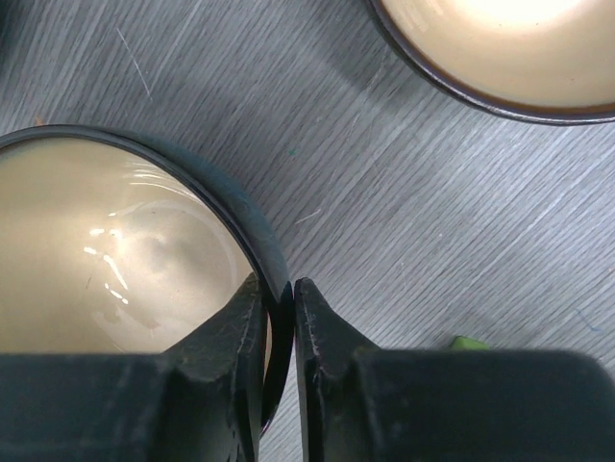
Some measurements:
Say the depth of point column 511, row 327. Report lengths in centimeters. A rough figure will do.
18 centimeters
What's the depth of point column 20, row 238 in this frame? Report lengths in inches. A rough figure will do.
6 inches
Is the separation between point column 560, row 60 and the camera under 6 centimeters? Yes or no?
no
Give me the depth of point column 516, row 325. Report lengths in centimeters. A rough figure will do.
18 centimeters
